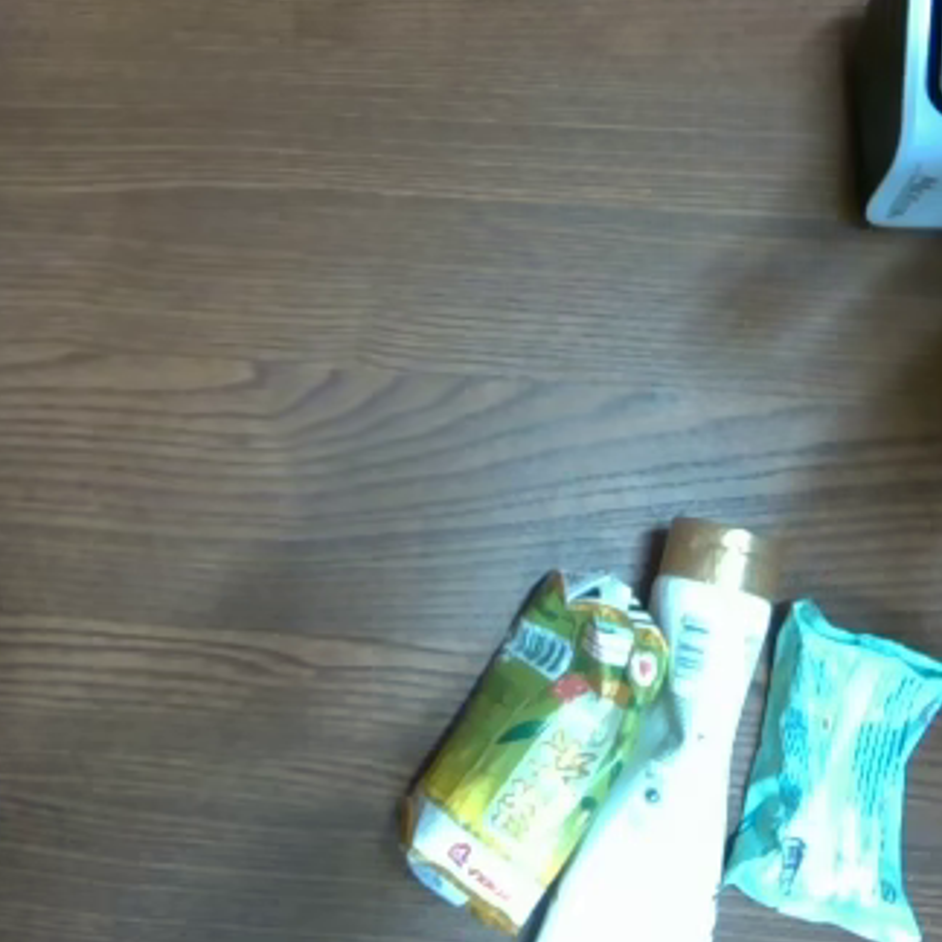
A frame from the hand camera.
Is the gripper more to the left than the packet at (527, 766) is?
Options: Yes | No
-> Yes
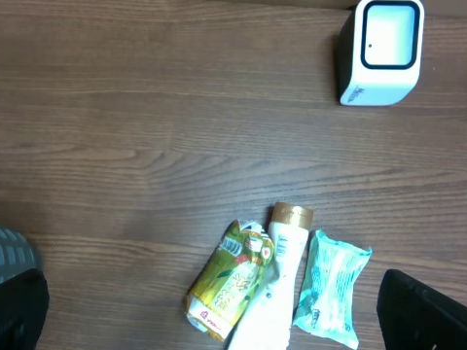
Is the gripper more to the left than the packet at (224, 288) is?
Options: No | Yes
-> Yes
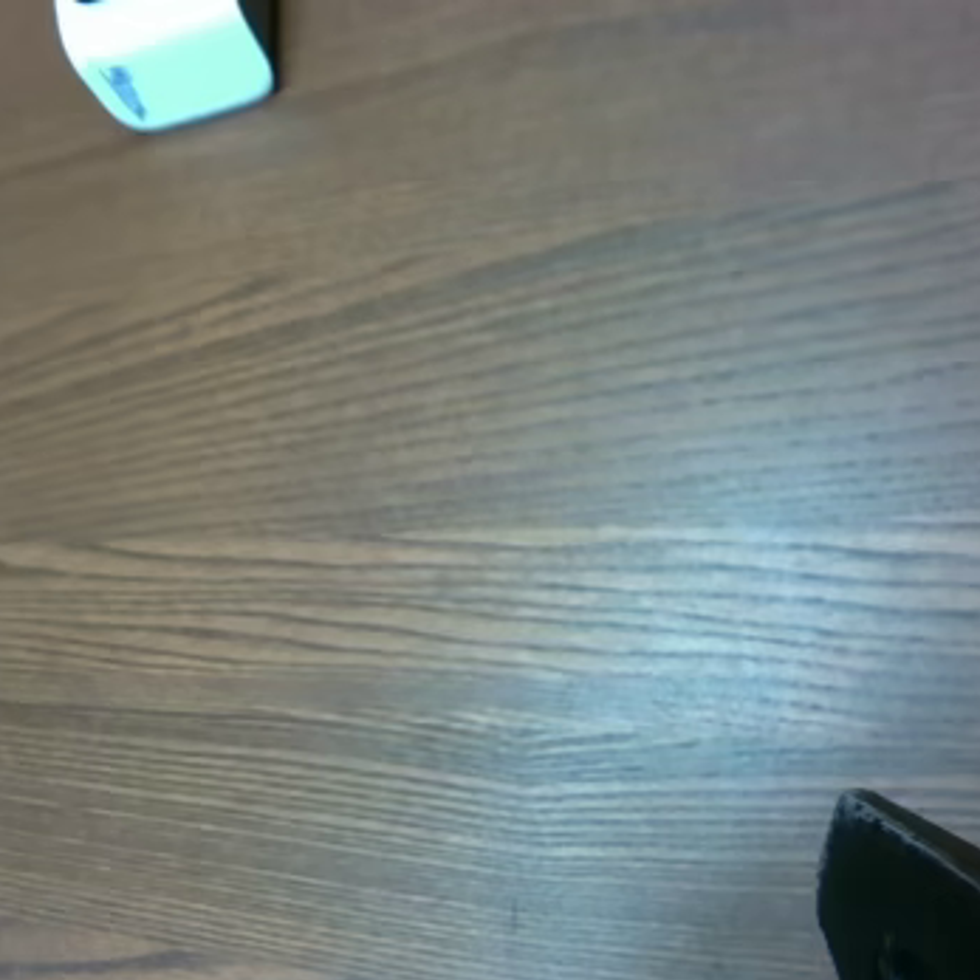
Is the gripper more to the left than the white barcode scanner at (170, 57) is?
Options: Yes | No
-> No
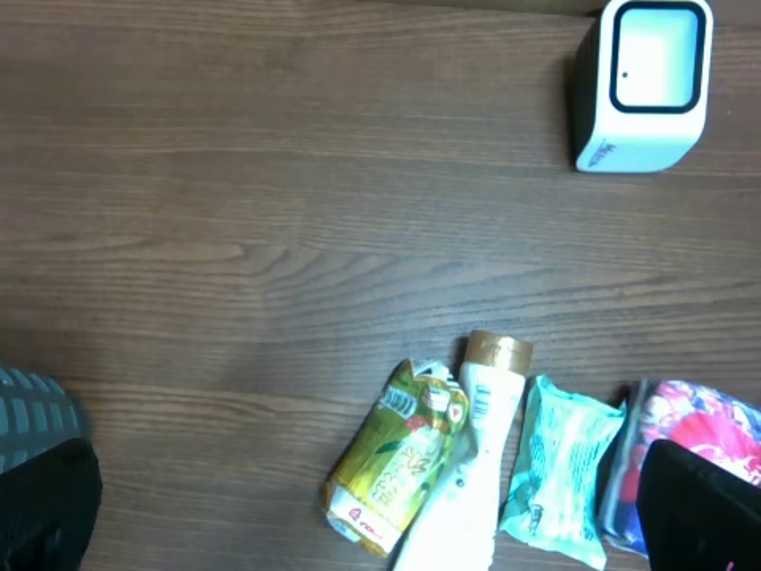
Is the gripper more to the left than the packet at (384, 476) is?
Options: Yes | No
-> Yes
